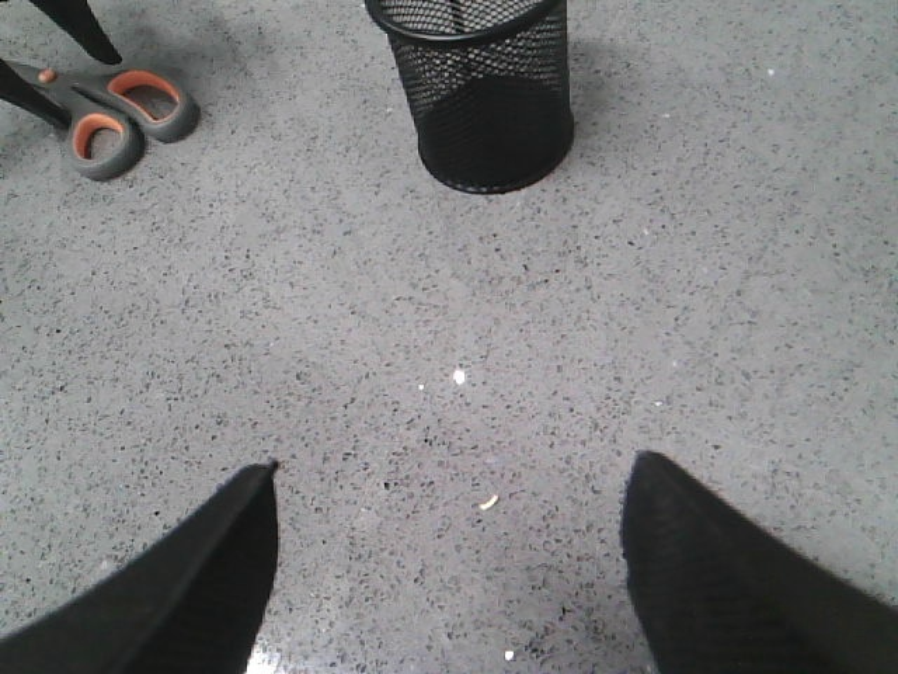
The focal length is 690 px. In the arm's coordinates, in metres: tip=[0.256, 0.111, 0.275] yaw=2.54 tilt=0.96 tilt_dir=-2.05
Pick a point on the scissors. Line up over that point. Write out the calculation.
Scissors: pixel (98, 104)
Where the gripper would land: (537, 647)
Error right in the picture ≈ -0.231 m
Error up in the picture ≈ 0.305 m
Picture right, in the arm's axes = (cos(yaw), sin(yaw)) = (cos(2.54), sin(2.54)) = (-0.824, 0.566)
Picture up, in the arm's axes = (-sin(yaw), cos(yaw)) = (-0.566, -0.824)
Move = error right × picture right + error up × picture up = -0.231 × (-0.824, 0.566) + 0.305 × (-0.566, -0.824) = (0.018, -0.382) m
New position = tip + move = (0.256, 0.111) + (0.018, -0.382) = (0.274, -0.271) m
Distance to move = √(0.018² + (-0.382)²) = 0.382 m
Lined up to begin with (within 0.02 m)? 0.382 ≥ 0.02, so no
